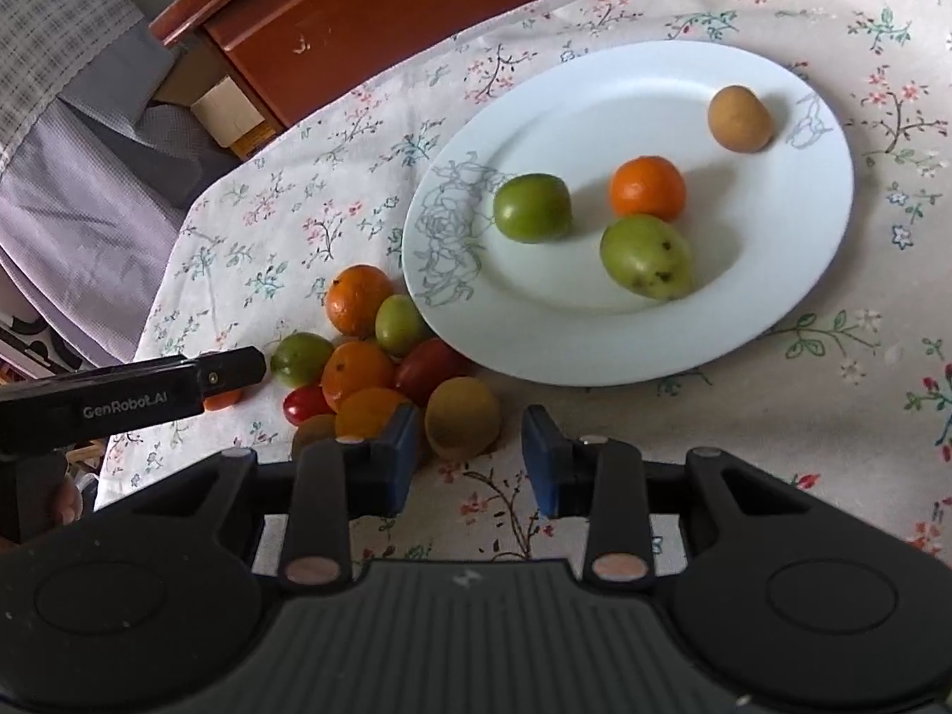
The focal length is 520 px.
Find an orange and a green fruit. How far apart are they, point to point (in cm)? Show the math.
Orange: pixel (646, 184), depth ≈ 18.2 cm
Green fruit: pixel (533, 203), depth ≈ 20.1 cm
Offset across the image ≈ 4.0 cm
Depth offset = 20.1 - 18.2 = 1.9 cm
Total distance = sqrt(offset across the image^2 + depth offset^2) = sqrt(4.0^2 + 1.9^2) = 4.4 cm
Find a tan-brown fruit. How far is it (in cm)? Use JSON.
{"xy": [739, 121], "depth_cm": 18.3}
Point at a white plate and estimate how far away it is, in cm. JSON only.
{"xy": [533, 311], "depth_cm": 19.6}
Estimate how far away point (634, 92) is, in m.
0.251
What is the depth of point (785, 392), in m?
0.140
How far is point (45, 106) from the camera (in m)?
0.421
